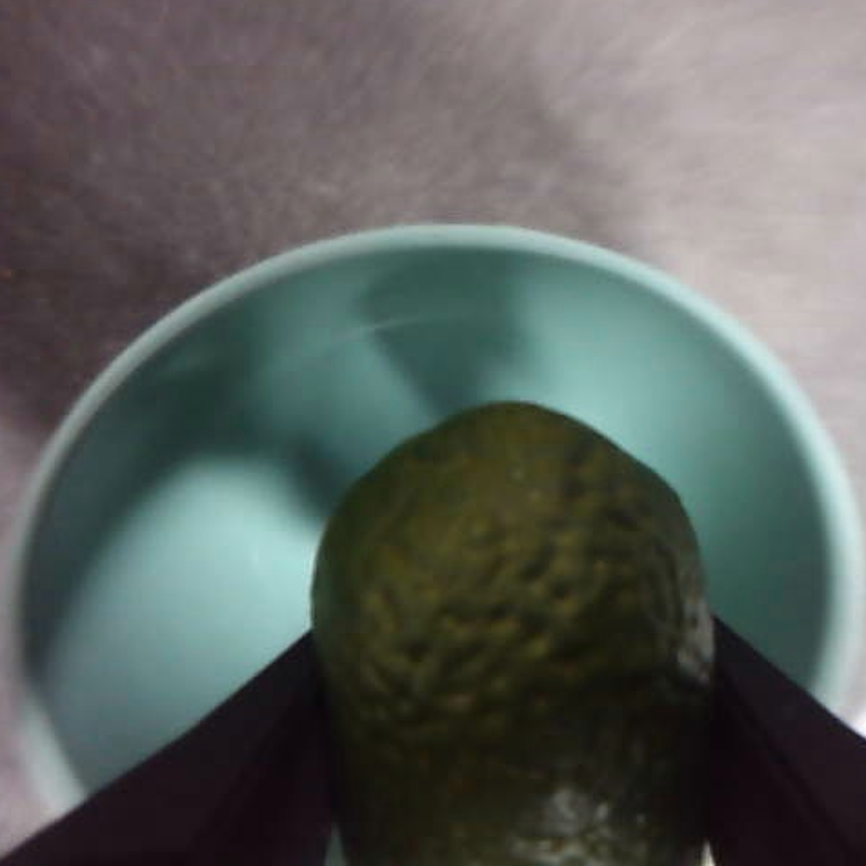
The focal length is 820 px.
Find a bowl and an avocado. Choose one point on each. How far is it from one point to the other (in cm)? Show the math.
Bowl: at (184, 492), depth ≈ 15.6 cm
Avocado: at (512, 615), depth ≈ 7.7 cm
Gap in the image plane ≈ 6.3 cm
Depth gap = 15.6 - 7.7 = 7.9 cm
Distance = √(gap in the image plane² + depth gap²) = √(6.3² + 7.9²) = 10.1 cm
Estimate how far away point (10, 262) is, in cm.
14.9
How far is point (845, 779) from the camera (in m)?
0.076
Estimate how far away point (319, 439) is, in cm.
16.5
